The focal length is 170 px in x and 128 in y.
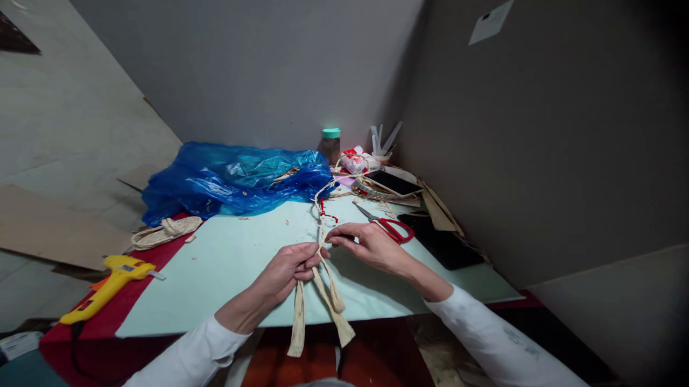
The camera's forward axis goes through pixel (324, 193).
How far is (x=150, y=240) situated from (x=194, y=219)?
0.092 meters

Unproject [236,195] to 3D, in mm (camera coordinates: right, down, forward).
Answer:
(-226, 7, 433)

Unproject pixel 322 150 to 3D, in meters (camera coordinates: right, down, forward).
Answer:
(-0.005, -0.216, 0.626)

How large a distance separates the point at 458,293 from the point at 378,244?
11.1cm

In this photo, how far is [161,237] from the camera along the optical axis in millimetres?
373

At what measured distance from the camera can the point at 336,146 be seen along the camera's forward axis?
0.603 metres

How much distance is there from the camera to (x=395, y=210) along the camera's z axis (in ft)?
1.372

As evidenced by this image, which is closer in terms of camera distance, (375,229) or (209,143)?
(375,229)

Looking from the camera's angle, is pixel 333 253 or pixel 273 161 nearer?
pixel 333 253

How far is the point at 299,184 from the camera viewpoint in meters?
0.477

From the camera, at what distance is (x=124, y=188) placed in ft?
4.008

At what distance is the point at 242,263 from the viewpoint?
326 millimetres

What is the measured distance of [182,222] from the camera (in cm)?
40.5

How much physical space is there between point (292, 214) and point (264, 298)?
9.49 inches

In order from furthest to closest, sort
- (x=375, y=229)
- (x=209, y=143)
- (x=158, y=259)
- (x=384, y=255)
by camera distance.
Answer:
(x=209, y=143)
(x=158, y=259)
(x=375, y=229)
(x=384, y=255)

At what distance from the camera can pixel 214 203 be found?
455 millimetres

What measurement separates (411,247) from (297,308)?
240 millimetres

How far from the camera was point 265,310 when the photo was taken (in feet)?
0.719

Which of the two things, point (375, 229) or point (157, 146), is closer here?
point (375, 229)

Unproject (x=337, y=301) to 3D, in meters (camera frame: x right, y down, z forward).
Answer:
(0.019, 0.201, 0.235)

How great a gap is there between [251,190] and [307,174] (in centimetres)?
16.6

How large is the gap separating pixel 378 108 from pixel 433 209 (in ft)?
1.482

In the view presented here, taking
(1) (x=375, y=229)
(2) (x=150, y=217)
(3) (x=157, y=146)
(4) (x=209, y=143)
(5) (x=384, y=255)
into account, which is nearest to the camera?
(5) (x=384, y=255)
